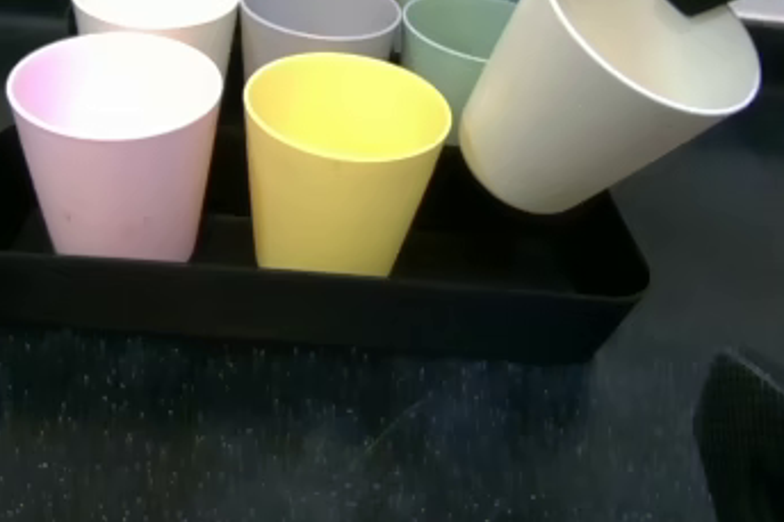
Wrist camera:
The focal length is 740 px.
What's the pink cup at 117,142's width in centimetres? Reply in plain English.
The pink cup at 117,142 has a width of 6.5 centimetres.

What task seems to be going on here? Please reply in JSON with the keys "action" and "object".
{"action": "moving into or out of a tray", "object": "cup"}

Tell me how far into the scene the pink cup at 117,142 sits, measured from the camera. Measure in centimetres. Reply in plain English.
From where the picture was taken, the pink cup at 117,142 is about 23.9 centimetres away.

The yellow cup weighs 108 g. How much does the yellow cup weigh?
108 g

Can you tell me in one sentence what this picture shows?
Several pastel-coloured cups stand in a black tray on a dark speckled surface, while one off-white cup is tilted at the tray's right end with a dark gripper tip at its rim.

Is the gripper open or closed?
Seems closed on a cup's rim

